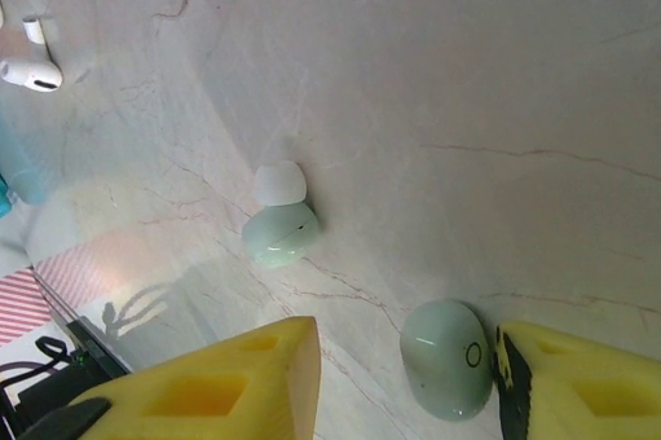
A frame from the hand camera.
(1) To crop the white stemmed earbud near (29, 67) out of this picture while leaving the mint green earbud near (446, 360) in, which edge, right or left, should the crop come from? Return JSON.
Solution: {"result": "left"}
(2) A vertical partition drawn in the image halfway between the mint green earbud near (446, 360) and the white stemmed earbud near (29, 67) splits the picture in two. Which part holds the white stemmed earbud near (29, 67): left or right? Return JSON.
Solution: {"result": "left"}
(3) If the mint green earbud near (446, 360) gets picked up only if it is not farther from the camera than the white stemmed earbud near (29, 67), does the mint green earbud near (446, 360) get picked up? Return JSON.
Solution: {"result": "yes"}
